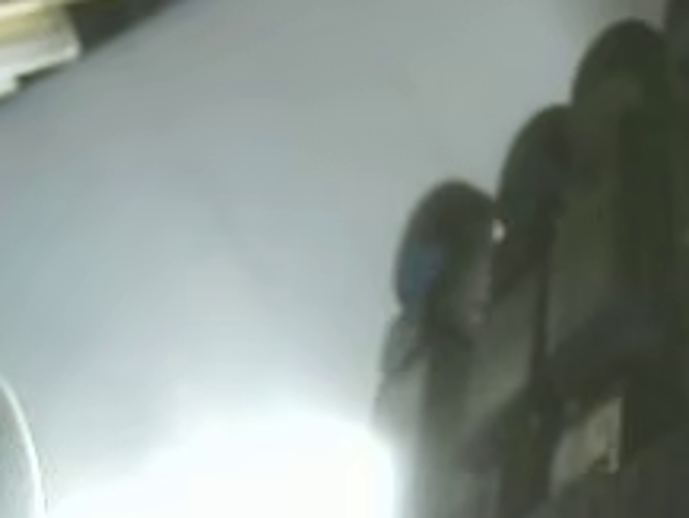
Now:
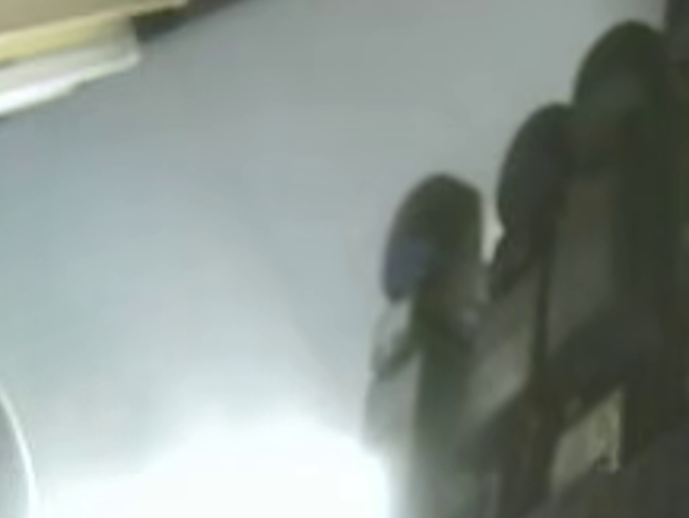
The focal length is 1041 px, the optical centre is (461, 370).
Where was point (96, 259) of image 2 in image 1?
[72, 265]
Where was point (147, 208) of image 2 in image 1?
[118, 210]
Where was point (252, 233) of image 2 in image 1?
[221, 230]
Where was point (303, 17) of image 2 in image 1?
[257, 9]
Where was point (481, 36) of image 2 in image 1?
[433, 16]
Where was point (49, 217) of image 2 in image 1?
[24, 226]
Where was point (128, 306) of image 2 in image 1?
[106, 311]
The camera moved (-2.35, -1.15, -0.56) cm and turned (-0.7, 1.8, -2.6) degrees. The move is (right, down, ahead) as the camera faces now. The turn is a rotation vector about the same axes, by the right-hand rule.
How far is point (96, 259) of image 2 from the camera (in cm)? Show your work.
Same point in image 1: (72, 265)
Lens distortion: small
Corrected for the turn = (72, 265) rotated by (0.7, -1.8, 2.6) degrees = (39, 232)
Shift in x = 39 - 96 = -57 px
Pixels from centre = 39 - 461 = -422 px
Depth = (focal length * move right - pixels from centre * move ahead) / shift = (1041 * (-2.35) - (-422) * (-0.56)) / (-57) = (-2446.35 - 236.32) / (-57) = -2682.67 / (-57) = 47.1 cm
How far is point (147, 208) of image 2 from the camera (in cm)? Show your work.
Same point in image 1: (118, 210)
Lens distortion: small
Corrected for the turn = (118, 210) rotated by (0.7, -1.8, 2.6) degrees = (89, 179)
Shift in x = 89 - 147 = -58 px
Pixels from centre = 89 - 461 = -372 px
Depth = (focal length * move right - pixels from centre * move ahead) / shift = (1041 * (-2.35) - (-372) * (-0.56)) / (-58) = (-2446.35 - 208.32) / (-58) = -2654.67 / (-58) = 45.8 cm
